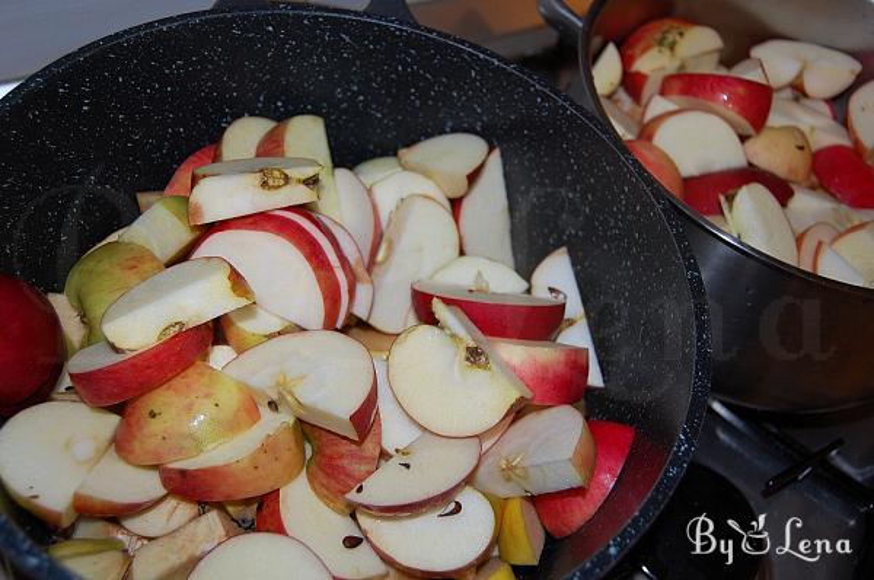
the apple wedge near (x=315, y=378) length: 6cm
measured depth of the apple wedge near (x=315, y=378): 65cm
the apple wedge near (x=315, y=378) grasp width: 4cm
